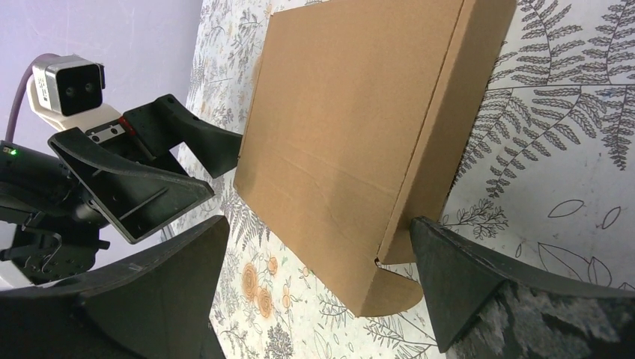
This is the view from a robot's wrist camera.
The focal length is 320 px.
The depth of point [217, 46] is 529 mm.
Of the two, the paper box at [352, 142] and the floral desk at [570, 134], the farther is the paper box.
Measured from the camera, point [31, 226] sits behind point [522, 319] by 246 mm.
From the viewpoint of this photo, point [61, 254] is 336 mm away.
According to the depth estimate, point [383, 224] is 154 mm from the camera.
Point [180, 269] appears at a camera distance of 100 mm.
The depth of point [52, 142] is 234 mm.
